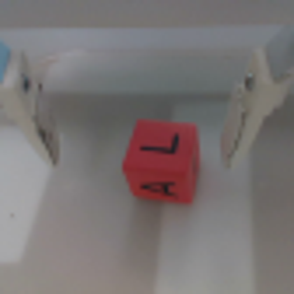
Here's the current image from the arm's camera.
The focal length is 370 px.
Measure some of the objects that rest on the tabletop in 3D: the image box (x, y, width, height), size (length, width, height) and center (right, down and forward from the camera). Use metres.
1. red letter cube: [122, 119, 78, 84]; [0.034, 0.032, 0.039]; [0.011, 0.010, 0.204] m

